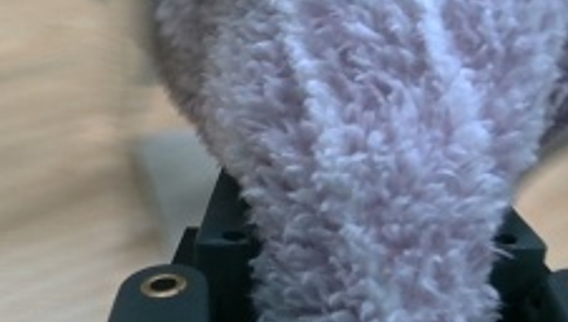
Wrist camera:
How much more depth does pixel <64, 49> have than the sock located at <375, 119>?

~195 millimetres.

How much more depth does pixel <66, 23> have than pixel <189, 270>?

~204 millimetres.

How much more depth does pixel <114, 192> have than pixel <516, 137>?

~133 millimetres.

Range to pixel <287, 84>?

~71 millimetres.

